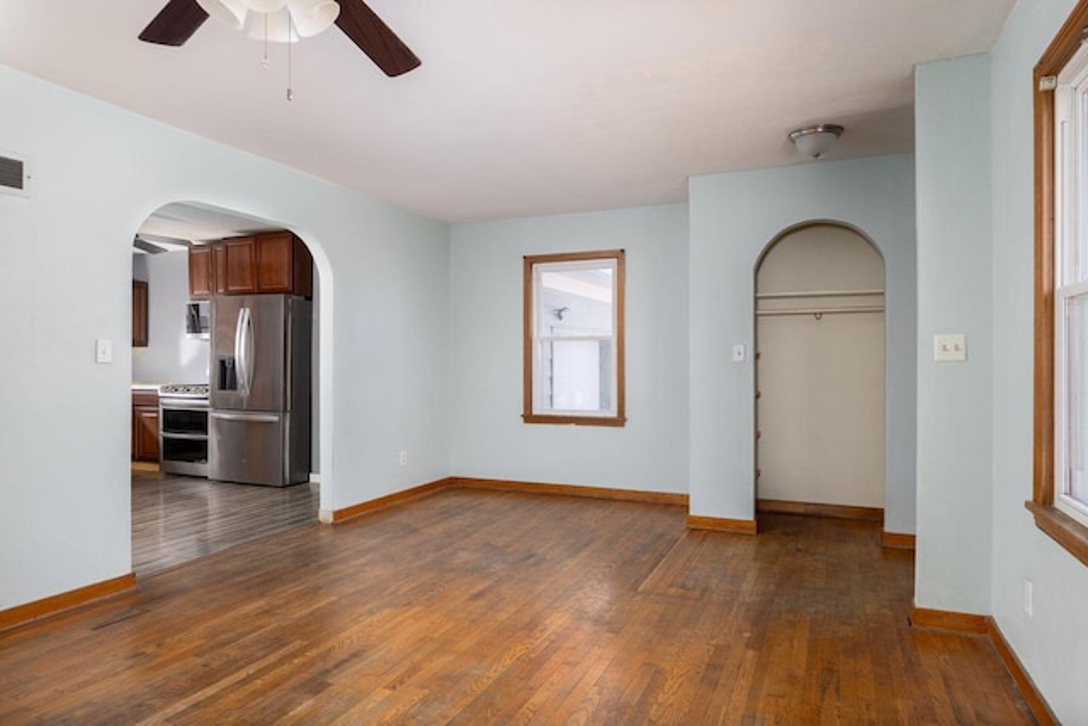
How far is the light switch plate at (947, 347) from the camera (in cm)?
292.7
